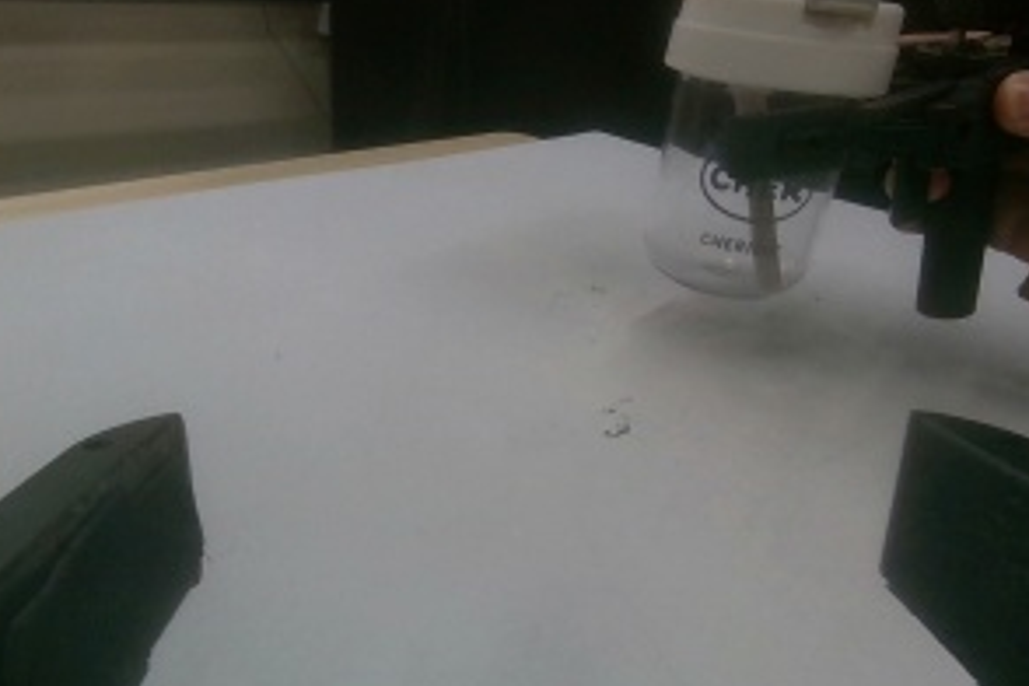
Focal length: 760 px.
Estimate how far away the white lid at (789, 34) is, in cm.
26.3
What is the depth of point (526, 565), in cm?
20.9
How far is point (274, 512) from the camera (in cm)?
21.7
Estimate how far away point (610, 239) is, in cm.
45.6
